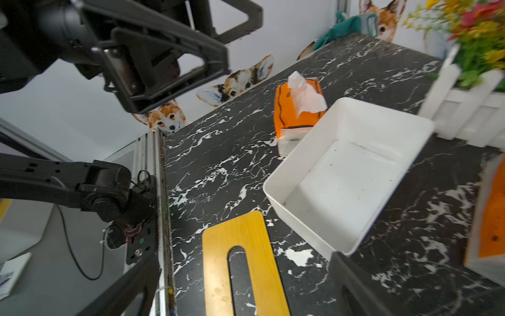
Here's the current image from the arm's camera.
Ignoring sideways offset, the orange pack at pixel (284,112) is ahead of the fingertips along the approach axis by 303 millimeters.
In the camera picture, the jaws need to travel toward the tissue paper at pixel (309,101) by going up.
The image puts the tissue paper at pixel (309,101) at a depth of 343 millimeters.
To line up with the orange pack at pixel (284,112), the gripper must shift right.
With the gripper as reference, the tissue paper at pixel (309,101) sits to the right.
